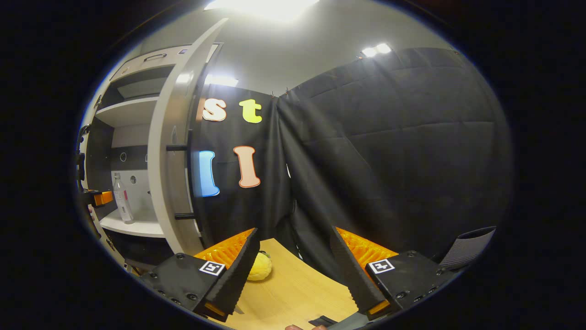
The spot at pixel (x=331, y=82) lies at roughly 81.0 cm from the camera.
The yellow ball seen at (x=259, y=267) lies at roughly 48.1 cm from the camera.
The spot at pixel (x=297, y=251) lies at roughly 108.9 cm from the camera.
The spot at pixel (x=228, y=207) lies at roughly 82.6 cm from the camera.
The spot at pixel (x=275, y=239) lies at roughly 101.8 cm from the camera.
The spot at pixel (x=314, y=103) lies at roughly 92.5 cm from the camera.
